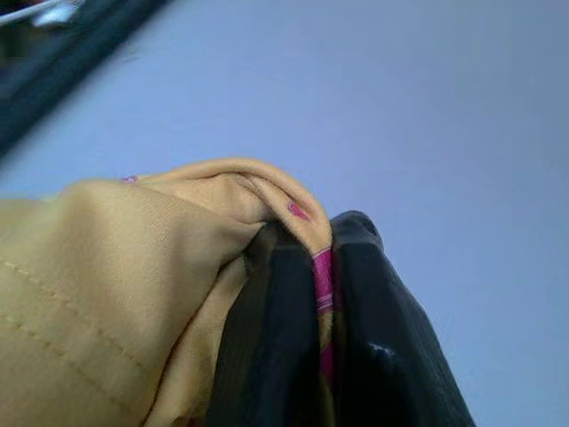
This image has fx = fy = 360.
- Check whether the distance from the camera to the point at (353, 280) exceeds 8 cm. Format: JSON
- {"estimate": false}
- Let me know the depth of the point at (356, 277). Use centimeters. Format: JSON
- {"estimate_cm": 6.5}
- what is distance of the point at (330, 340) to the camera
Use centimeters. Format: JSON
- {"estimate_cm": 6.7}
